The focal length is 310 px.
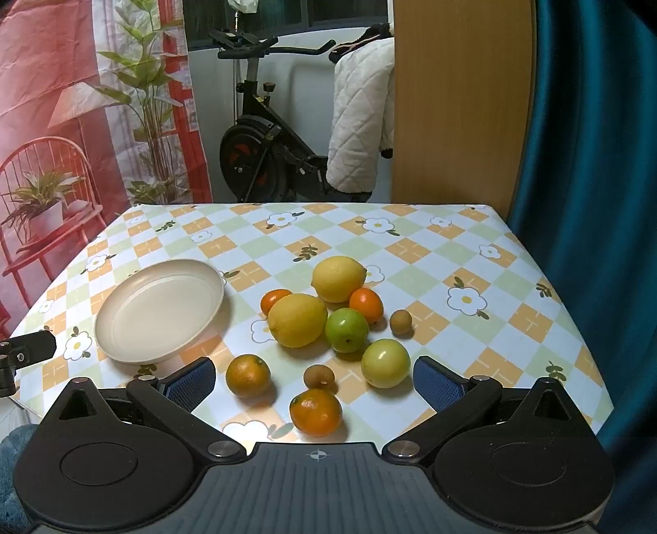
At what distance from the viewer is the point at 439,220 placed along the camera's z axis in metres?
0.538

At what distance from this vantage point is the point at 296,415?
24.1 cm

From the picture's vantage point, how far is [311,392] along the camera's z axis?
0.828 ft

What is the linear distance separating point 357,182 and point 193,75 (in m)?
1.148

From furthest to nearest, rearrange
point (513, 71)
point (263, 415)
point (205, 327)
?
1. point (513, 71)
2. point (205, 327)
3. point (263, 415)

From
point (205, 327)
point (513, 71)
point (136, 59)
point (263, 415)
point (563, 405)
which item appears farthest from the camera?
point (136, 59)

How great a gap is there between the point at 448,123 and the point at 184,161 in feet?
3.381

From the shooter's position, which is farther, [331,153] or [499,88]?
[331,153]

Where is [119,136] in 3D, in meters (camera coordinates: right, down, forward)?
(-0.715, -0.550, 0.847)

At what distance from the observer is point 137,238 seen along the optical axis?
0.566m

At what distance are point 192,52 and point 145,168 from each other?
0.777 m

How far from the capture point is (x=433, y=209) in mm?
578

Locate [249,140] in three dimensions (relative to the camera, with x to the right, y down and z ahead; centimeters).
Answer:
(-31.1, -69.2, 129.7)

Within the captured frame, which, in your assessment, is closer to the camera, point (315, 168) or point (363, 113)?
point (363, 113)

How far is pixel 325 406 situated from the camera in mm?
240

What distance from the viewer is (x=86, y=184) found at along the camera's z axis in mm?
816

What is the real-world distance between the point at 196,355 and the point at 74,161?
3.105ft

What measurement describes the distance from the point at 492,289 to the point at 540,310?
0.260 feet

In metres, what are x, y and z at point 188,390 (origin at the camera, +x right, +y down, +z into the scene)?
(-0.050, 0.040, 0.108)

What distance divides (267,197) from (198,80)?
0.786 m

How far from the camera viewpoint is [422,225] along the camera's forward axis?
0.526 m

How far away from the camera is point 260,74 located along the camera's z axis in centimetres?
133.6

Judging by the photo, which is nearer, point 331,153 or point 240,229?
point 240,229
